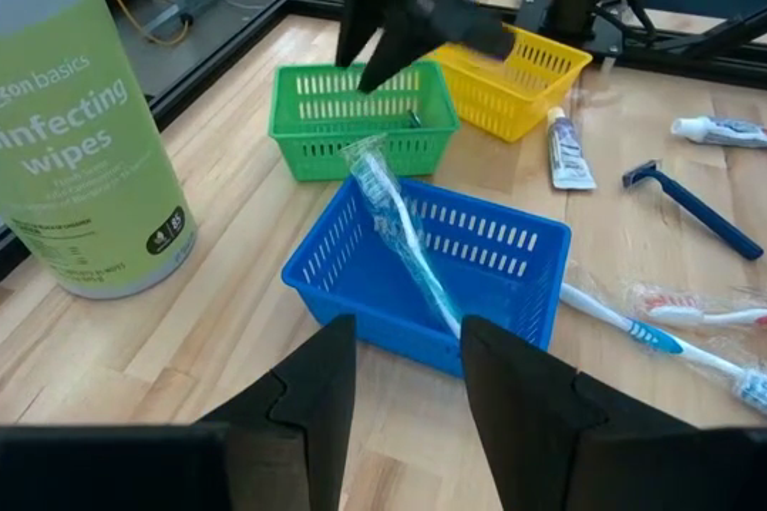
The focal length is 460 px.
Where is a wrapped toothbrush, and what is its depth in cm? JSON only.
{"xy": [400, 242], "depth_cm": 30.0}
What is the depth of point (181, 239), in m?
0.34
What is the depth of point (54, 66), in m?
0.21
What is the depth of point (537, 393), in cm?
6.8
